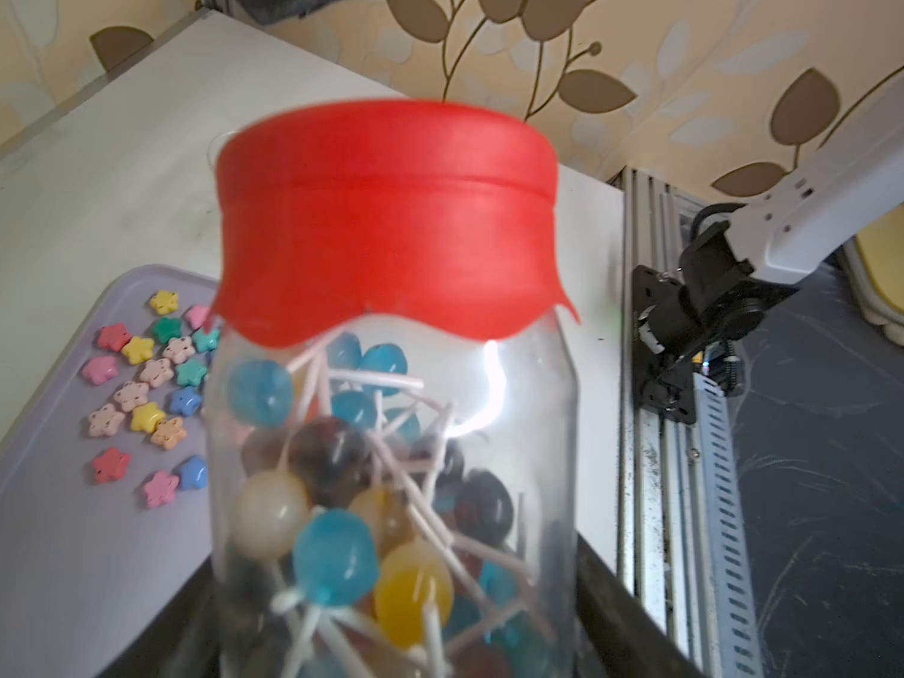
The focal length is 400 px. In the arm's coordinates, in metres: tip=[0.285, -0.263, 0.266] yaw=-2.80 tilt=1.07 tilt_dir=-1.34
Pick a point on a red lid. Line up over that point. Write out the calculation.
Red lid: pixel (389, 204)
Where the gripper would land: (346, 585)
Error right in the image ≈ -0.014 m (measured parallel to the ground, though from here the point appears right of the landing spot)
Error up in the image ≈ 0.032 m
Image right, in the arm's axes = (cos(yaw), sin(yaw)) = (cos(-2.80), sin(-2.80)) = (-0.942, -0.335)
Image up, in the arm's axes = (-sin(yaw), cos(yaw)) = (0.335, -0.942)
Move = error right · image right + error up · image up = -0.014 · (-0.942, -0.335) + 0.032 · (0.335, -0.942) = (0.024, -0.025) m
New position = tip + move = (0.285, -0.263) + (0.024, -0.025) = (0.309, -0.288) m
Length of the move = √(0.024² + (-0.025)²) = 0.035 m
Lined up to begin with (within 0.02 m)? 0.035 ≥ 0.02, so no
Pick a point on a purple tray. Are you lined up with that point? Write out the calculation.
Purple tray: pixel (55, 567)
Where the gripper would land: (346, 585)
Error right in the image ≈ -0.195 m
Error up in the image ≈ 0.009 m
Image right, in the arm's axes = (cos(yaw), sin(yaw)) = (cos(-2.80), sin(-2.80)) = (-0.942, -0.335)
Image up, in the arm's axes = (-sin(yaw), cos(yaw)) = (0.335, -0.942)
Move = error right · image right + error up · image up = -0.195 · (-0.942, -0.335) + 0.009 · (0.335, -0.942) = (0.187, 0.057) m
New position = tip + move = (0.285, -0.263) + (0.187, 0.057) = (0.472, -0.206) m
Length of the move = √(0.187² + 0.057²) = 0.195 m
Lined up (within 0.02 m)? 0.195 ≥ 0.02, so no
